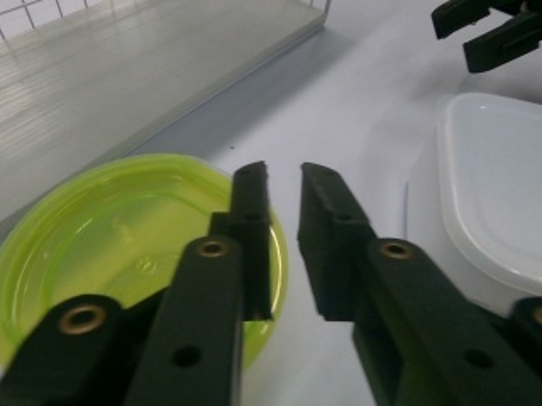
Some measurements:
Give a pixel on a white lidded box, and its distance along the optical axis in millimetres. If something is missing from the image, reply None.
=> (532, 198), 173 mm
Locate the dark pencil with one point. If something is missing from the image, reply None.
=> None
